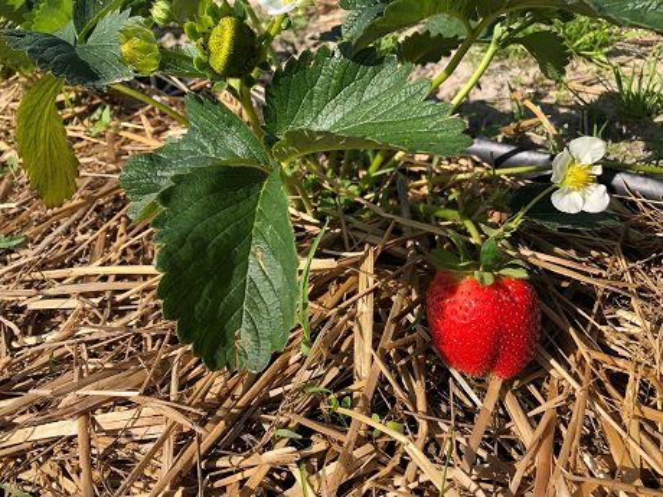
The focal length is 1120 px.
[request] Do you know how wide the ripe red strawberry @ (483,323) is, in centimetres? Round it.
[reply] 4cm.
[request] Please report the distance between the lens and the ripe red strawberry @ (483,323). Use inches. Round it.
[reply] 15in.
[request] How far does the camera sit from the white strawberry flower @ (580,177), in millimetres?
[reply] 407mm.
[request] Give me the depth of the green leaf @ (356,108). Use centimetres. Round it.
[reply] 39cm.
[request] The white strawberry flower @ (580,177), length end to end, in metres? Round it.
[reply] 0.03m.
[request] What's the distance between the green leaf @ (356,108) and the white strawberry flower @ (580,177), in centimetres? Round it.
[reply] 9cm.
